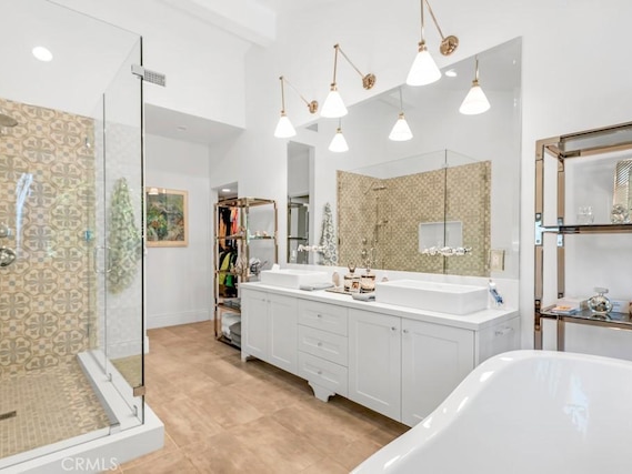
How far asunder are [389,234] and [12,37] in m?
3.67

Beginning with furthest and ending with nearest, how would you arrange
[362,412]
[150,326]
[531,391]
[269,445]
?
[150,326] > [362,412] > [269,445] > [531,391]

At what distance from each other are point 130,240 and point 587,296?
9.70 feet

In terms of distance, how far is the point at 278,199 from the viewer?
3.98 m

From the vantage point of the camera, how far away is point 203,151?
5143 mm

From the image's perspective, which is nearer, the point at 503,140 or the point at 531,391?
the point at 531,391

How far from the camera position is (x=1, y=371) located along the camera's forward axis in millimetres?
2758

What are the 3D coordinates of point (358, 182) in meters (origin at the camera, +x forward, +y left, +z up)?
(3.07, -0.37, 0.49)

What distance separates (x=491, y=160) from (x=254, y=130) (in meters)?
2.91

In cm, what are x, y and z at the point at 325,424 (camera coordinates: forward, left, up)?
(229, -6, -126)

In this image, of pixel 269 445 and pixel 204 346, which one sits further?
pixel 204 346

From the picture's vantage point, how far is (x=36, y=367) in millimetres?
2879

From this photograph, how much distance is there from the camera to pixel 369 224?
117 inches

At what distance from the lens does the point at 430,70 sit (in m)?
2.22

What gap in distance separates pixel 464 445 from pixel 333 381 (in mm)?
1392

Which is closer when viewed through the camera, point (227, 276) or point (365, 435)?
point (365, 435)

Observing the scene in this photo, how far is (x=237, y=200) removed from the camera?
400 cm

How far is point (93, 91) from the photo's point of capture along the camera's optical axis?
331 cm

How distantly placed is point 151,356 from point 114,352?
960mm

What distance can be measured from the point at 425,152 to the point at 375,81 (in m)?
0.80

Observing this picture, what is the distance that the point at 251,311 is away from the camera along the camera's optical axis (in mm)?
3390

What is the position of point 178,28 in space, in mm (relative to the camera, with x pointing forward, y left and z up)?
(3855, 1604, 2423)

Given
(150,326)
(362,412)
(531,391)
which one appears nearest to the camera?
(531,391)
